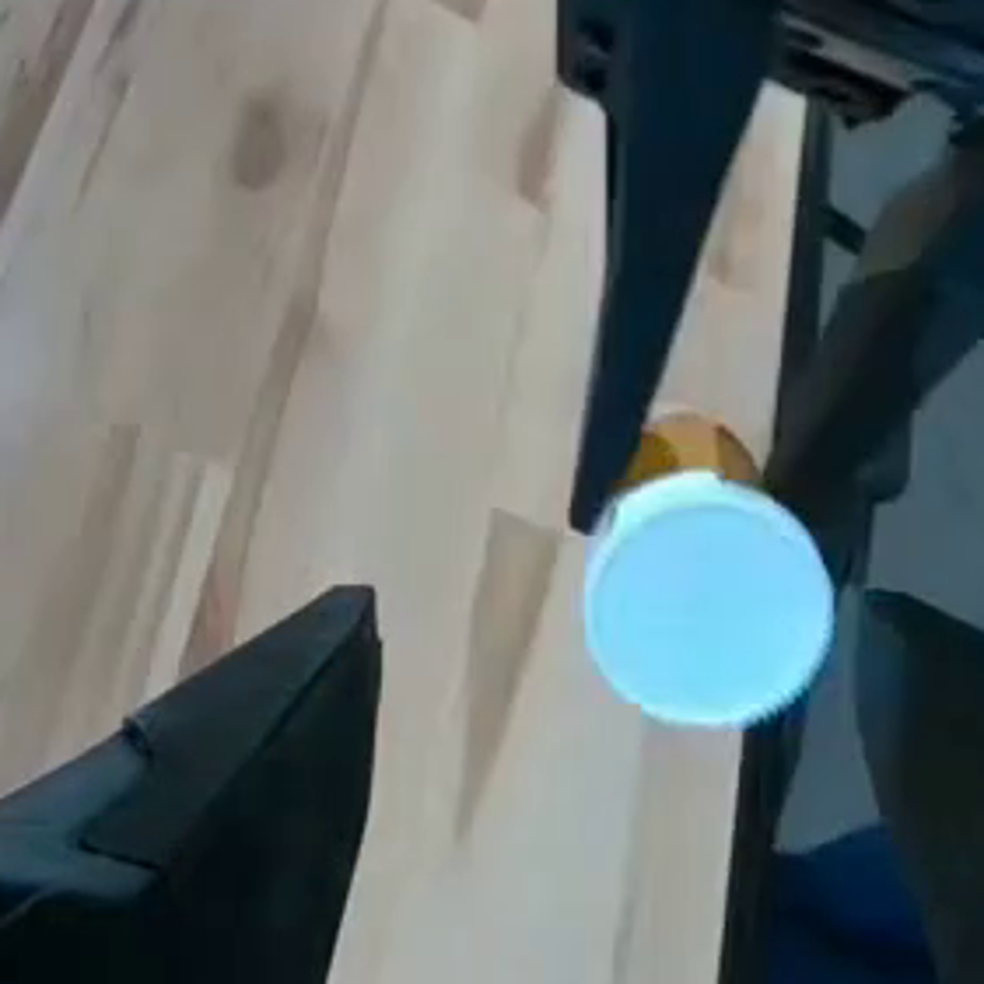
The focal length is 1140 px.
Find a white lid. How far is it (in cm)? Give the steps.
Location: (705, 579)
Edge pixels: (709, 474), (709, 726)
Span in the image = 726 - 474 = 252 px
Physical span: about 3.2 cm
Depth = focal length * physical span / span in the image = 1140 * 3.2 / 252 = 14.5 cm
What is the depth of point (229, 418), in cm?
36.3
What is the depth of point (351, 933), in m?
0.351
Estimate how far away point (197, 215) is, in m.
0.371
